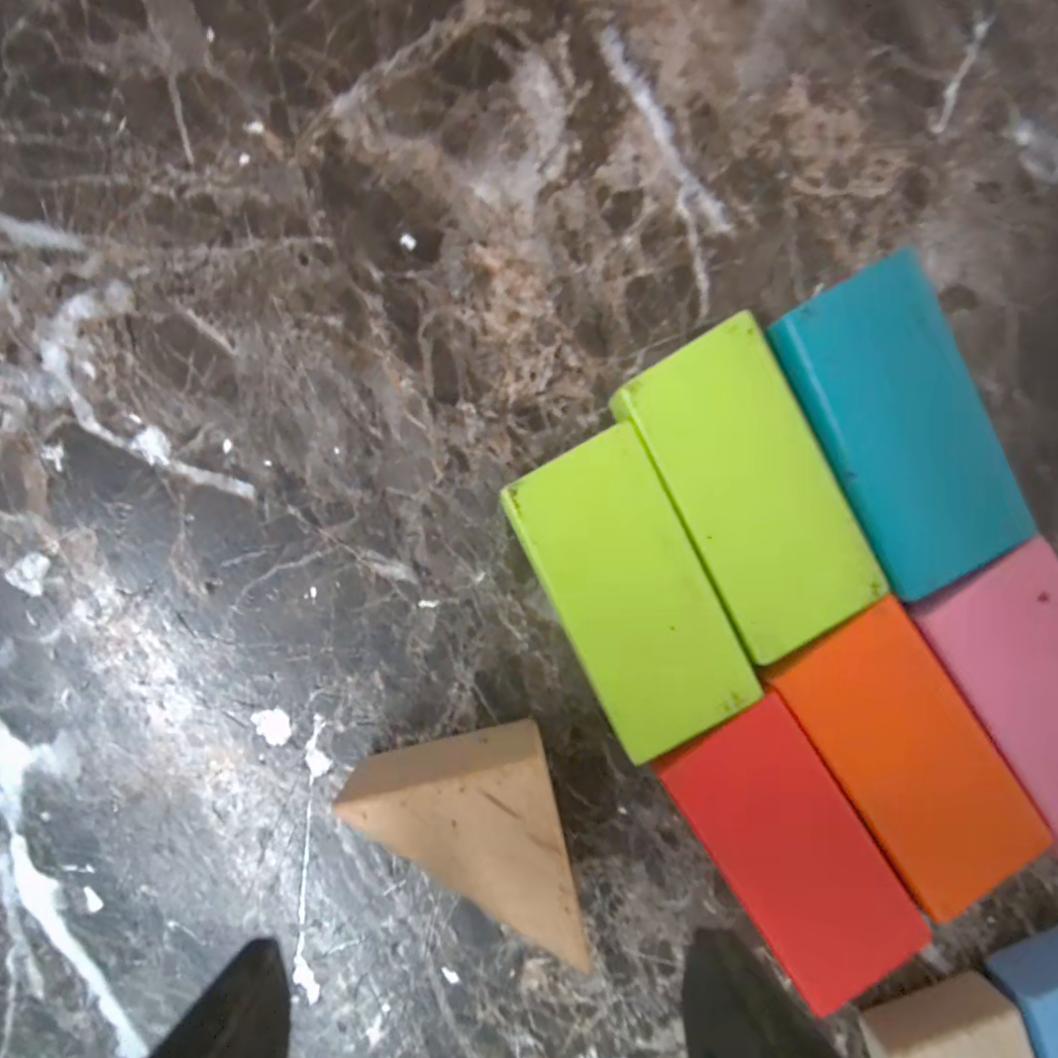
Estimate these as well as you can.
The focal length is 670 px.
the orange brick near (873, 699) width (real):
2.9 centimeters.
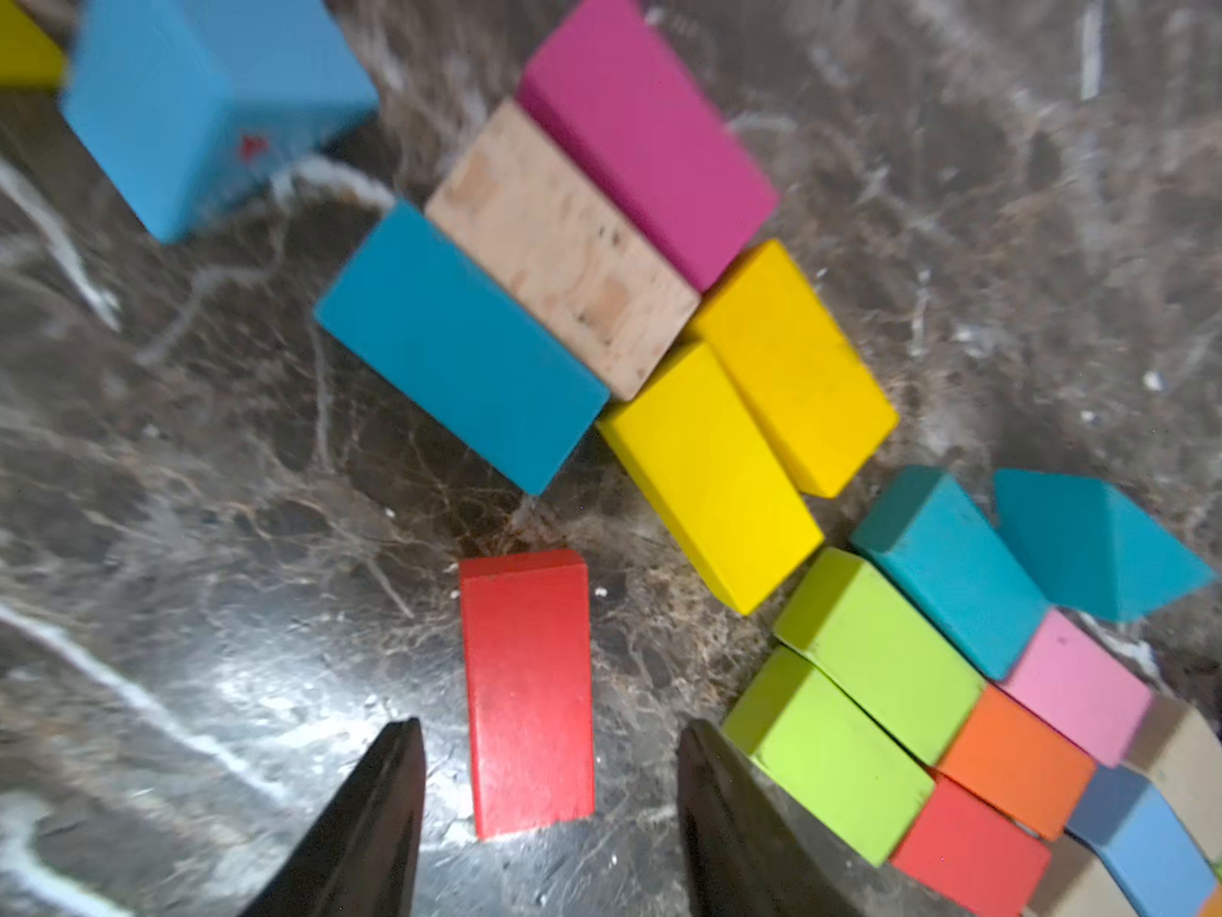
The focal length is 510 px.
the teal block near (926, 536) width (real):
3.1 centimeters.
